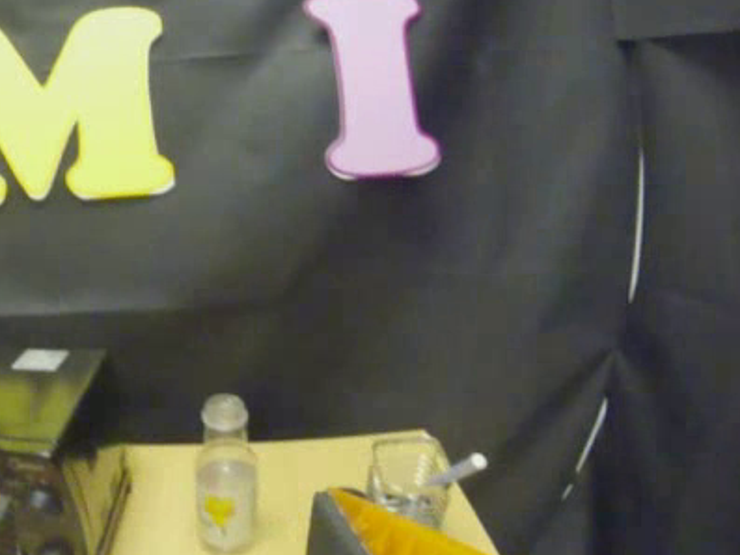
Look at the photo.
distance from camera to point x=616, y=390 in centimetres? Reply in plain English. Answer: Roughly 95.0 cm.
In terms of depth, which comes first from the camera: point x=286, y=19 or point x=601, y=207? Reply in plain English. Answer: It looks like point x=286, y=19 is nearer.
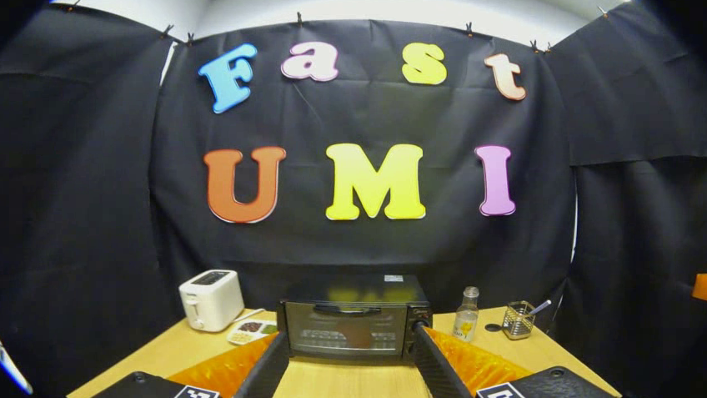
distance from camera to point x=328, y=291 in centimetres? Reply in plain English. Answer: Roughly 54.9 cm.
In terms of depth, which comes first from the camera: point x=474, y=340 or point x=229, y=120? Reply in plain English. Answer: It looks like point x=474, y=340 is nearer.
